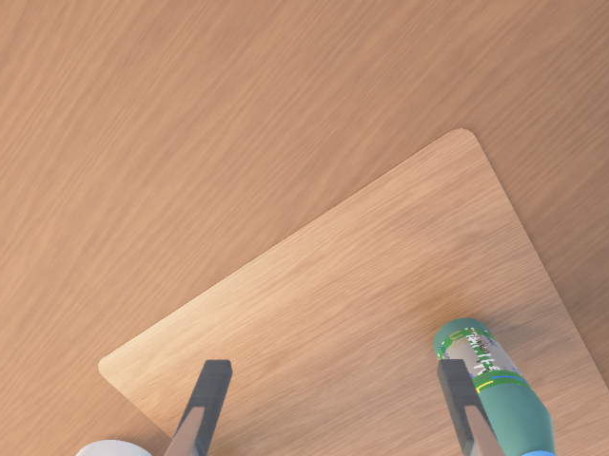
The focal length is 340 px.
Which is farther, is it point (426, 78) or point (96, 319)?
point (96, 319)

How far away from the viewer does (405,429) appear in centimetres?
32.7

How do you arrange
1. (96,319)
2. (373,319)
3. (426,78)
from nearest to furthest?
(426,78), (373,319), (96,319)

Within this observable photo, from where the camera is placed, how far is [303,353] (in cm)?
30.7

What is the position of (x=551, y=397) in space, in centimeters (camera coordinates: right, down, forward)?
(23.7, 16.2, 30.2)

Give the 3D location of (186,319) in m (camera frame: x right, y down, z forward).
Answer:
(-0.099, 0.079, 0.305)

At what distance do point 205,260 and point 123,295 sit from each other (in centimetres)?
8.0

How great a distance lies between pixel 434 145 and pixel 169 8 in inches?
7.92

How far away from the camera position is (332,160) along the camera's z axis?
9.97 inches

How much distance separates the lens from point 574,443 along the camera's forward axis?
317mm

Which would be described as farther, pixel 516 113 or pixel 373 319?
pixel 373 319

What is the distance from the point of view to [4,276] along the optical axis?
12.10 inches

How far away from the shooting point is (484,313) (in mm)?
280

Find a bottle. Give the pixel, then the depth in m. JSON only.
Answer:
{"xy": [499, 389], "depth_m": 0.208}

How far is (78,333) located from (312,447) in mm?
244

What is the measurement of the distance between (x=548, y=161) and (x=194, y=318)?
0.313 meters

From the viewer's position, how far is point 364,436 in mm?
333

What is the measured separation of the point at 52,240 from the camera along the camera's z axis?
29.3 centimetres
